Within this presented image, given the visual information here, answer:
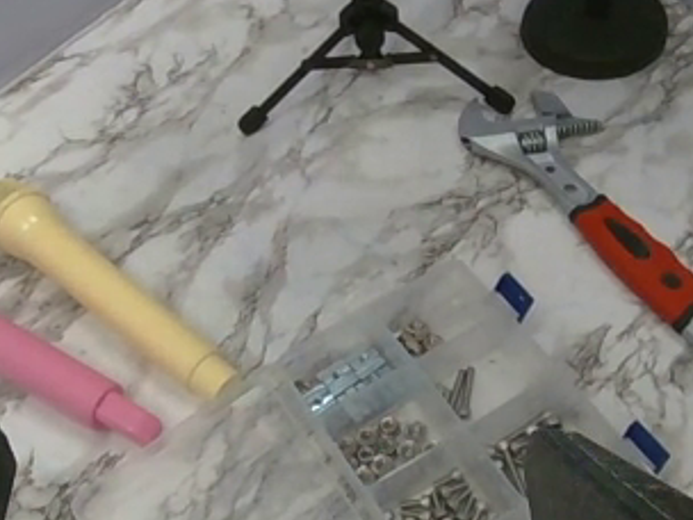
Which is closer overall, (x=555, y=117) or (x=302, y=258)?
(x=302, y=258)

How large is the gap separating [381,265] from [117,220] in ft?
0.638

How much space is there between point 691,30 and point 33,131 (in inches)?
20.35

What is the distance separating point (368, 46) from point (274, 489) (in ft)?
1.171

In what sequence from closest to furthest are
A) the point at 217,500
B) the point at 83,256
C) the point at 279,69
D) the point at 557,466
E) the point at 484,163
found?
1. the point at 557,466
2. the point at 217,500
3. the point at 83,256
4. the point at 484,163
5. the point at 279,69

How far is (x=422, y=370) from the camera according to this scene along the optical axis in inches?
21.17

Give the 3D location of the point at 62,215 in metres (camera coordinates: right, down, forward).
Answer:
(-0.206, -0.032, 0.645)

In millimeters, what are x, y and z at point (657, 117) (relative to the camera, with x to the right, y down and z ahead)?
(223, -101, 661)

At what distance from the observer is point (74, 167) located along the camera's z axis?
673 millimetres

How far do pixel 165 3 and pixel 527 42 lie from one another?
1.015 feet

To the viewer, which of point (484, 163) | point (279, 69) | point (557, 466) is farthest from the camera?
point (279, 69)

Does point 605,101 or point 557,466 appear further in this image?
point 605,101

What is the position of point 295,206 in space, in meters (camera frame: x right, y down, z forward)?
(-0.037, -0.037, 0.634)

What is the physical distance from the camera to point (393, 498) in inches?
19.30

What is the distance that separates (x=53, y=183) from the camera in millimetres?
665

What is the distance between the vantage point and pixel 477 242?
60.4 cm

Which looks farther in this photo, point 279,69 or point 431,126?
point 279,69

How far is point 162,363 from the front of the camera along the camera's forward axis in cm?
54.1

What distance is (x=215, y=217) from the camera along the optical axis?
63.3 centimetres

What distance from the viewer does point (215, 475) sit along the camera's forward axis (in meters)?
0.512

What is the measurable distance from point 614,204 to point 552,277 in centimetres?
6.6

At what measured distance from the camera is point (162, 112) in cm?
70.3

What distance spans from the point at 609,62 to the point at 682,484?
32.9cm
